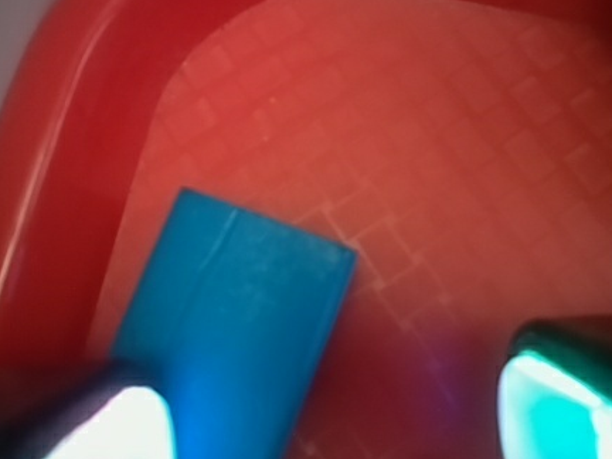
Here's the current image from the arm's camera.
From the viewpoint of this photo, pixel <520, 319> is 7.7 cm away.
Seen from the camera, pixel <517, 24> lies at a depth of 8.8 cm.
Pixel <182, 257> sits 7.3 cm from the camera.
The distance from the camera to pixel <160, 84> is 9.0 cm.
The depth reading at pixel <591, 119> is 8.3 cm.
